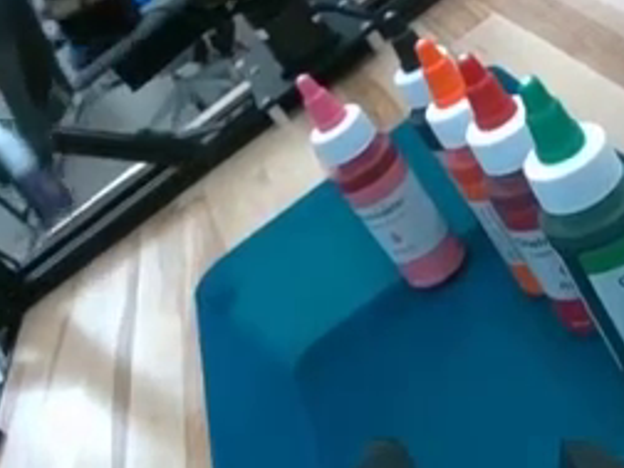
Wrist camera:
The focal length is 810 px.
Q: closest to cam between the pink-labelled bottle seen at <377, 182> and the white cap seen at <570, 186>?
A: The white cap.
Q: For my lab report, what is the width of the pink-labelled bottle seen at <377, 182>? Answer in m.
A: 0.031 metres.
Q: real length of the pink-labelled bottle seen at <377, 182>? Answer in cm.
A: 12.0 centimetres.
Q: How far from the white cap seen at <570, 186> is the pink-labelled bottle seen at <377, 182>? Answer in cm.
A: 15.0 centimetres.
